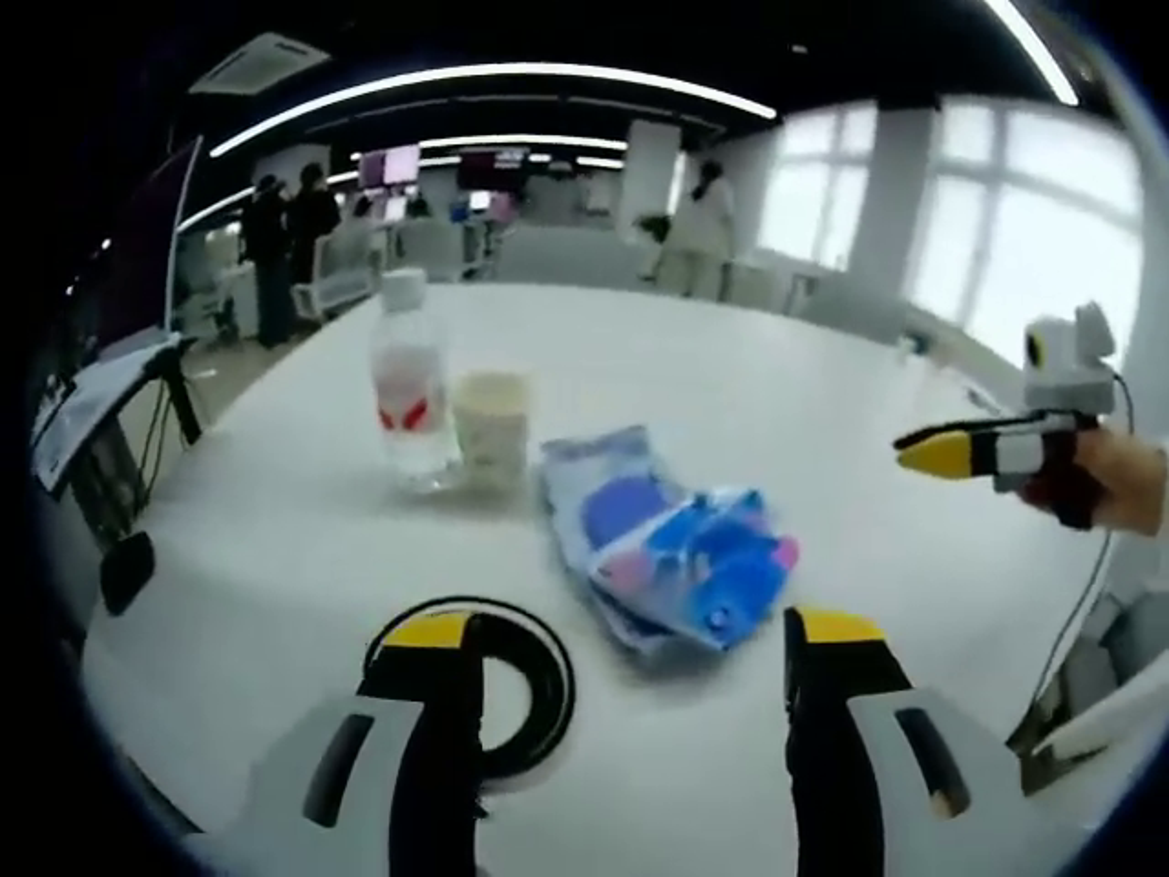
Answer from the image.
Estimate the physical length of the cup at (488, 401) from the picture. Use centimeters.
9.6 cm
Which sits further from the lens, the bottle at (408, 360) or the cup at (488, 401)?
The cup
